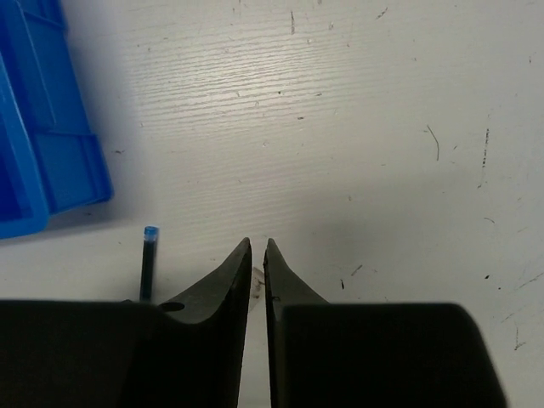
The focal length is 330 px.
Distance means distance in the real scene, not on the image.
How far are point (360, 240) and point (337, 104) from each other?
109 millimetres

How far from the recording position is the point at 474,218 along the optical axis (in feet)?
0.864

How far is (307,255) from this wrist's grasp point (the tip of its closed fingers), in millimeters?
137

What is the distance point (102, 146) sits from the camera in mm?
273

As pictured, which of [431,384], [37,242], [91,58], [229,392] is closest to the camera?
[431,384]

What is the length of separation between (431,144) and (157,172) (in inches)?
8.61

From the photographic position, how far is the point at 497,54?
0.778 ft

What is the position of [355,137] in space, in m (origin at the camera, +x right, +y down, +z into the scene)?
(0.064, -0.055, 0.257)

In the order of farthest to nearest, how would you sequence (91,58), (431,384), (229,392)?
(91,58)
(229,392)
(431,384)

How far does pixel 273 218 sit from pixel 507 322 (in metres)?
0.218

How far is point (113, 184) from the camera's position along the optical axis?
28.0 centimetres

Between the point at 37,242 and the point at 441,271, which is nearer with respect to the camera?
the point at 441,271

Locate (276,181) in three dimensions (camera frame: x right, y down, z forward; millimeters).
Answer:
(4, -22, 269)

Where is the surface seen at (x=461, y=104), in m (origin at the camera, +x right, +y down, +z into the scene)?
(0.141, -0.078, 0.246)

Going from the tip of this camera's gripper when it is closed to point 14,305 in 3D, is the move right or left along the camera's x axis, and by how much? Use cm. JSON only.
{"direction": "left", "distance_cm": 2.1}

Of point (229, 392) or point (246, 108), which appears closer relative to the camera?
point (229, 392)

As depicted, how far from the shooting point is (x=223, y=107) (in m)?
0.260

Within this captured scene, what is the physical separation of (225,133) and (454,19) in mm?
185

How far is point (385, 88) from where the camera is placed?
0.812ft

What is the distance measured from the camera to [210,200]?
0.276 m

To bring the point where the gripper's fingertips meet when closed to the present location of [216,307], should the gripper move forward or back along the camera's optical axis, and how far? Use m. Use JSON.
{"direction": "back", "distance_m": 0.073}

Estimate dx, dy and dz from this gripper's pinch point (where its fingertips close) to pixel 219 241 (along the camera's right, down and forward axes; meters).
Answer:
(-0.038, 0.011, 0.134)

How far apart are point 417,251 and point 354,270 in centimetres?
5.4

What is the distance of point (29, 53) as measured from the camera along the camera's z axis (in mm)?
201

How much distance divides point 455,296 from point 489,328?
1.70 inches

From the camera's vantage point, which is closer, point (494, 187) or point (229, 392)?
point (229, 392)

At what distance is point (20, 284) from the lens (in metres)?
0.307
